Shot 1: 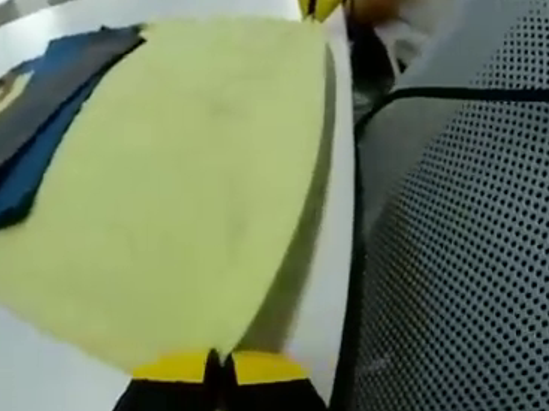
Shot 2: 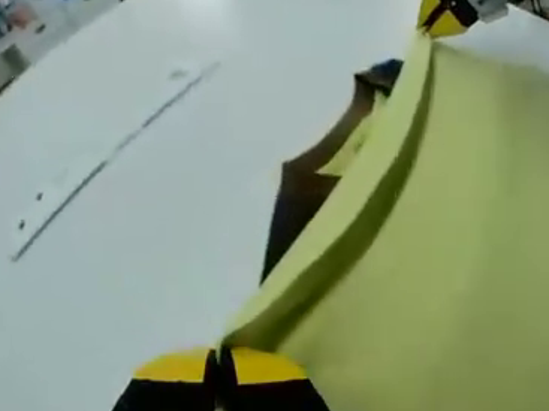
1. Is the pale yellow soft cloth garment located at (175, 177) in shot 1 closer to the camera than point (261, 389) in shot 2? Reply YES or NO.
NO.
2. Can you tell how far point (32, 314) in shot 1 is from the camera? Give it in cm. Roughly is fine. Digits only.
12
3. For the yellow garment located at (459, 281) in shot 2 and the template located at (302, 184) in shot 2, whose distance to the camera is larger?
template
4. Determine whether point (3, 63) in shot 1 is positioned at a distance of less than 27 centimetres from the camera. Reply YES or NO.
NO.
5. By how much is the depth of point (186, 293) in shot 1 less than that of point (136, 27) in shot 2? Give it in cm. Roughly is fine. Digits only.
34
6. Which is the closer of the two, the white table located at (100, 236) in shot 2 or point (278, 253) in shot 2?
point (278, 253) in shot 2
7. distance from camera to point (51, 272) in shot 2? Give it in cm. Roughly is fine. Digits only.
19
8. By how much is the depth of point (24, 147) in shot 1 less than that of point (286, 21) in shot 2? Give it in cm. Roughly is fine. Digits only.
16
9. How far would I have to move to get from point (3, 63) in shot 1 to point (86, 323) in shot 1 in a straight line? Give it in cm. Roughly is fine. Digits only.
54
